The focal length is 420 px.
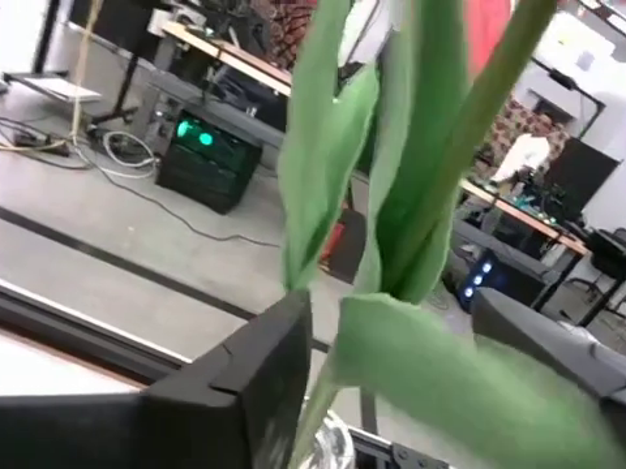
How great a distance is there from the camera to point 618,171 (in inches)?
153.21

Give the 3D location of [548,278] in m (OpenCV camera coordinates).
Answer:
(1.798, 0.333, 3.043)

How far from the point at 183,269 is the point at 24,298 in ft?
5.641

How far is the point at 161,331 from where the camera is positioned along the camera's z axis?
1.628 metres

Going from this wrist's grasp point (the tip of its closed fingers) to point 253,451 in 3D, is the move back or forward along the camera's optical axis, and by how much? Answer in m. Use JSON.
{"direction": "back", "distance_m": 0.041}

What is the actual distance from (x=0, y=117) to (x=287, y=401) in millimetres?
2988

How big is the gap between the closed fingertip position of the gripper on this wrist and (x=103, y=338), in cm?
31.3

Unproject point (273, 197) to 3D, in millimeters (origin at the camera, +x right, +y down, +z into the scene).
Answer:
(-296, -288, 3313)

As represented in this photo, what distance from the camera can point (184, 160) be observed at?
263.0cm

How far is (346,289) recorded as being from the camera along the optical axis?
258.1 centimetres

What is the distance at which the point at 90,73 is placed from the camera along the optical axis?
3309 millimetres

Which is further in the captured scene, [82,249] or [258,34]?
[258,34]

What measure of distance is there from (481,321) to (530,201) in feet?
11.965

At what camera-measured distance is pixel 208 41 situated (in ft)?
8.493

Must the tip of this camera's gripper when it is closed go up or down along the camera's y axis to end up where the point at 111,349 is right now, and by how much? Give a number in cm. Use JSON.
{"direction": "down", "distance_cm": 7.1}

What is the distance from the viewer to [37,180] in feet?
6.970

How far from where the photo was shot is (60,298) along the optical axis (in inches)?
61.64

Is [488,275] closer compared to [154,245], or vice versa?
[154,245]

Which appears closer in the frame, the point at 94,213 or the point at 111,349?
the point at 111,349

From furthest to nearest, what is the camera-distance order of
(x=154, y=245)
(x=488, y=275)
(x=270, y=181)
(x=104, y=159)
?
(x=270, y=181)
(x=488, y=275)
(x=104, y=159)
(x=154, y=245)

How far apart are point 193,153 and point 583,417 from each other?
2.715 m

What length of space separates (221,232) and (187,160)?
51.2cm

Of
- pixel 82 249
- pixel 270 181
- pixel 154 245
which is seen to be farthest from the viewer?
pixel 270 181

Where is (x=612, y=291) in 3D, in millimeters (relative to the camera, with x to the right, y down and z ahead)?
(2698, 512, 3520)

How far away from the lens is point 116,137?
2.802 m

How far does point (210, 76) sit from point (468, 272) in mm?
2407

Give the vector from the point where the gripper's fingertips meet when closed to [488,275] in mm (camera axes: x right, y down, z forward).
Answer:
(1294, 288, 2930)
